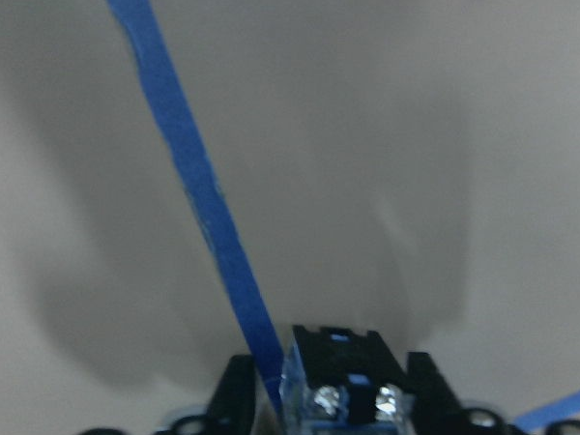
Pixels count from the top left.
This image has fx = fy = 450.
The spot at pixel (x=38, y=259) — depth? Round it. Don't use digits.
thirteen centimetres

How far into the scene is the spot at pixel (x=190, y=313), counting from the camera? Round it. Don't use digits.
fourteen centimetres

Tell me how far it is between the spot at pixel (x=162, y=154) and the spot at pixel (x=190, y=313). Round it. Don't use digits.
five centimetres

